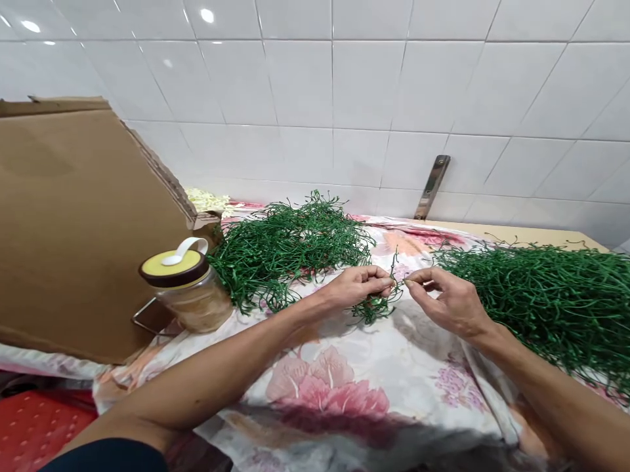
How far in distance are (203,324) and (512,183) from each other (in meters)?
0.833

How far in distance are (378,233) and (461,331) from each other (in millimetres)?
383

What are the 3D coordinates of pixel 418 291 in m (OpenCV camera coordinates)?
(0.153, 0.108, 0.290)

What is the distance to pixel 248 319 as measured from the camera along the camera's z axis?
39.4 cm

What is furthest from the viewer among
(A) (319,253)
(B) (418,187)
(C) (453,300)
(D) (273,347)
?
(B) (418,187)

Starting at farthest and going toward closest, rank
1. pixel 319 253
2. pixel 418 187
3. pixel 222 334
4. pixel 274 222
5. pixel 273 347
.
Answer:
pixel 418 187, pixel 274 222, pixel 319 253, pixel 222 334, pixel 273 347

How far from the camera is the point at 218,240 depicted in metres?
0.501

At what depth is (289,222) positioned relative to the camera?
51.1cm

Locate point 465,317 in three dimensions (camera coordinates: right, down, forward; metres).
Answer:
(0.196, 0.141, 0.247)

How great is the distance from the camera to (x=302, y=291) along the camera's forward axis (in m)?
0.441

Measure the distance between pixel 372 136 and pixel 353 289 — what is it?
0.513 meters

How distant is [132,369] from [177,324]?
79 mm

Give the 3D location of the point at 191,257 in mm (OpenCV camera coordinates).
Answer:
(-152, 35, 298)

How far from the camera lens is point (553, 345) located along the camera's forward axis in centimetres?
27.0

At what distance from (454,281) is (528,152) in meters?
0.529

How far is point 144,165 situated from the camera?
0.346 m

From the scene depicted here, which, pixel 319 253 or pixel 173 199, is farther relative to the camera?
pixel 319 253

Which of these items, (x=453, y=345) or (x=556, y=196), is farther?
(x=556, y=196)

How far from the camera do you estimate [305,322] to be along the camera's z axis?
0.296m

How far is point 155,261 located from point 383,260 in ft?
1.345

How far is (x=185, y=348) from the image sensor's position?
1.188 ft

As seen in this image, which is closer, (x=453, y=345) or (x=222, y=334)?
(x=453, y=345)

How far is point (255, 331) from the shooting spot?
0.293 m
